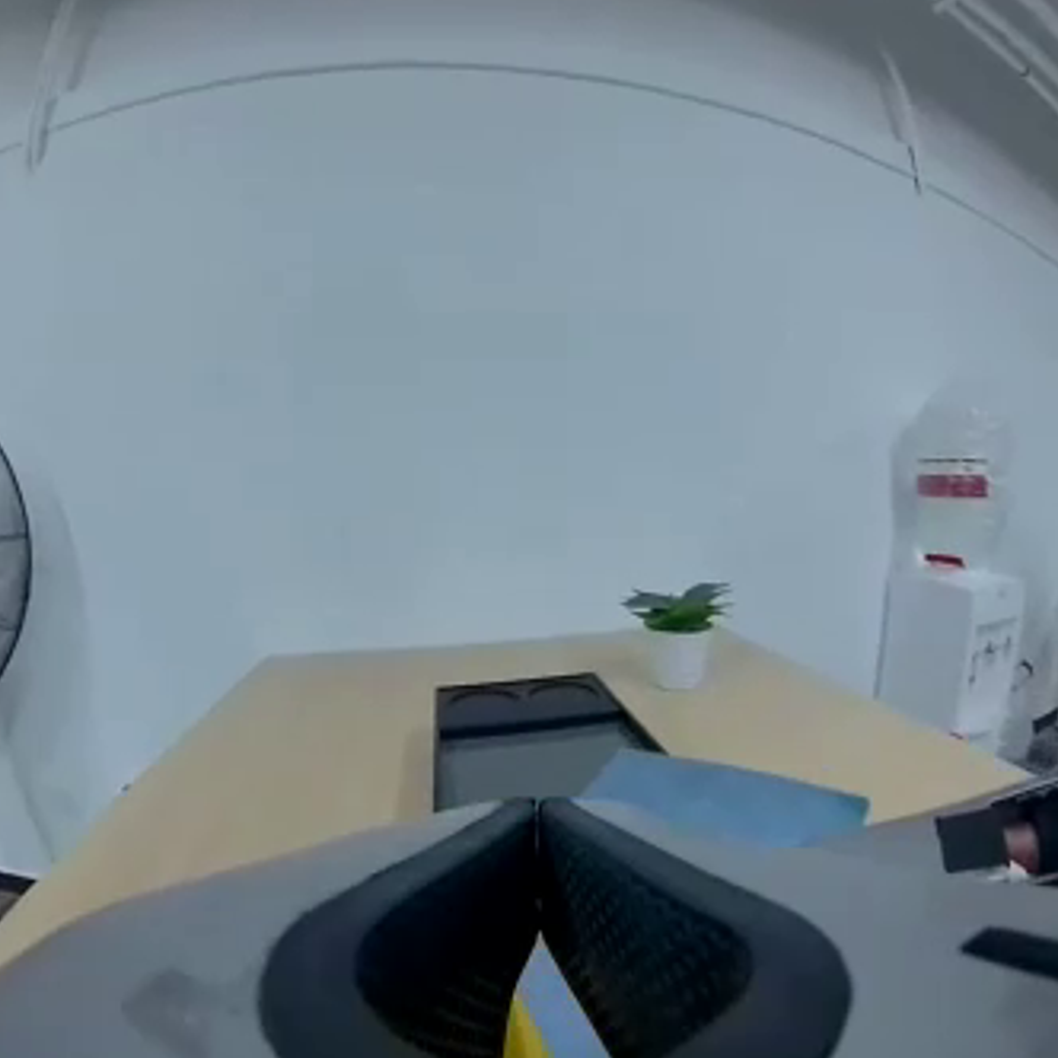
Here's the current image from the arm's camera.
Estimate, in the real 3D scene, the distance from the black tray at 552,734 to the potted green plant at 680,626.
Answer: The distance separating the black tray at 552,734 and the potted green plant at 680,626 is roughly 31.1 cm.
